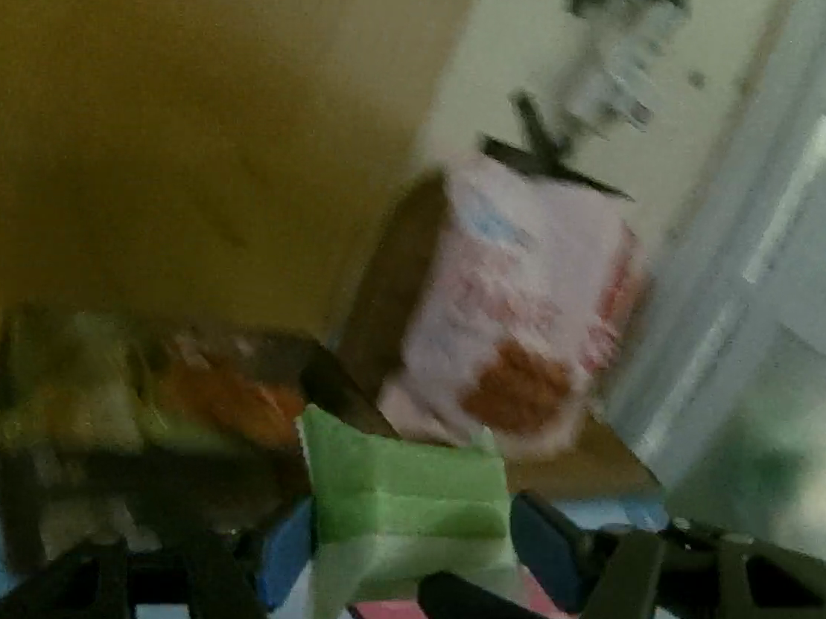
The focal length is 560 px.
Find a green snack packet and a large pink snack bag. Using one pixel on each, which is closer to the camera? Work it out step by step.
Green snack packet: pixel (404, 512), depth ≈ 14.4 cm
Large pink snack bag: pixel (532, 290), depth ≈ 43.5 cm
Comparison: 14.4 < 43.5
Answer: green snack packet
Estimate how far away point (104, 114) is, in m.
0.277
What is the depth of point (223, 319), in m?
0.410
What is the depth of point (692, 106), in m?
0.524
